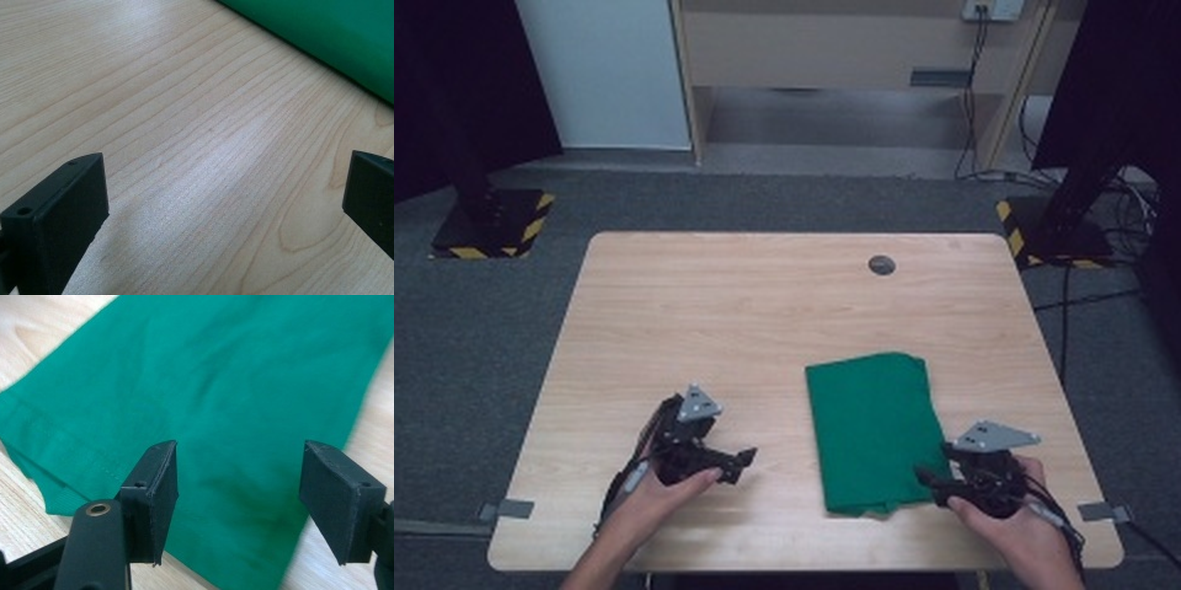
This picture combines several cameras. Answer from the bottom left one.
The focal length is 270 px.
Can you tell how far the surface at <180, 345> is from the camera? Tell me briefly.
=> Close to 18.9 cm.
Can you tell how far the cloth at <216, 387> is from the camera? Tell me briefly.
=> About 16.8 cm.
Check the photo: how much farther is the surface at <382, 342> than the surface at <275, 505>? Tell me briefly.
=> Depth difference is 4.0 cm.
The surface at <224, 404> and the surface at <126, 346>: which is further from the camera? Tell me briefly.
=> The surface at <126, 346>, it's more distant.
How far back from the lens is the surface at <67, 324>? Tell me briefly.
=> It's about 21.4 cm away.
